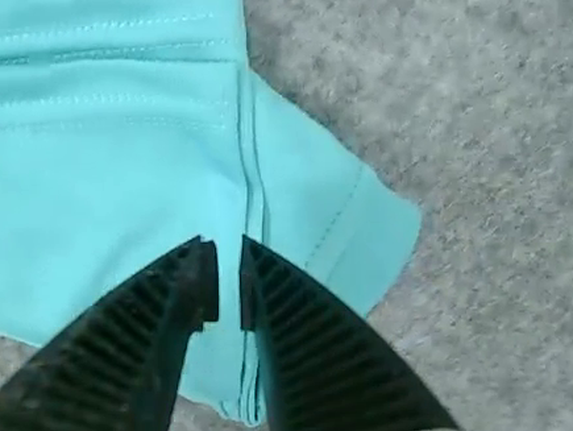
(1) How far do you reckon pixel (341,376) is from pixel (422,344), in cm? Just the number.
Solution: 13.5
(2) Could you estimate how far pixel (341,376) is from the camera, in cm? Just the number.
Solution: 9.5
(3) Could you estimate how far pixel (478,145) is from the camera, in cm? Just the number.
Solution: 20.1
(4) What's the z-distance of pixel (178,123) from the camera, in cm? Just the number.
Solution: 17.2
